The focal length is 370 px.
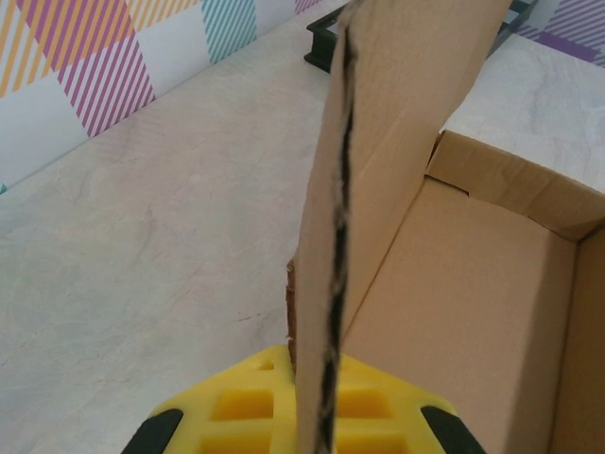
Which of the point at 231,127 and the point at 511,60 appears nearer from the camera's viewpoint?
the point at 231,127

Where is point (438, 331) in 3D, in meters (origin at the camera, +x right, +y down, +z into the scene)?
(0.108, 0.079, 0.283)

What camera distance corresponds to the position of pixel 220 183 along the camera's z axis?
361 mm

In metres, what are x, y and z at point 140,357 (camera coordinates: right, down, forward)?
(-0.113, 0.093, 0.267)

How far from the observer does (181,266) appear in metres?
0.309

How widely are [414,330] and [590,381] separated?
0.370 ft

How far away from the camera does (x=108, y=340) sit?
0.890ft

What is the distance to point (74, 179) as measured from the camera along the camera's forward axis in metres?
0.352

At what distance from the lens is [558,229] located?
1.116 ft

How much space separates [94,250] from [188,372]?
13.6cm

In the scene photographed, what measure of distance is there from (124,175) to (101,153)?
0.133ft

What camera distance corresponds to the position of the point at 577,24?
1.861 feet

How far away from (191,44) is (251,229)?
0.244 meters

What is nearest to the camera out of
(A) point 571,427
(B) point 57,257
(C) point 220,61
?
(A) point 571,427

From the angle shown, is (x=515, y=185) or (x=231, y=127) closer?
(x=515, y=185)

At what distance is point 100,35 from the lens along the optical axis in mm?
335

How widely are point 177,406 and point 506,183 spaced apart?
354 millimetres

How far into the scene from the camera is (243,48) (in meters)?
0.491

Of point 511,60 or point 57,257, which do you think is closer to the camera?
point 57,257

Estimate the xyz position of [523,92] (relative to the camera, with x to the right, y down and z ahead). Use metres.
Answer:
(0.293, -0.176, 0.476)

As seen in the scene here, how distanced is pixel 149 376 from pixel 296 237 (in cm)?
15.8

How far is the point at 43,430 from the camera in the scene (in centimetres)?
23.7

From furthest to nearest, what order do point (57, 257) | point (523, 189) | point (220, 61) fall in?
point (220, 61), point (523, 189), point (57, 257)
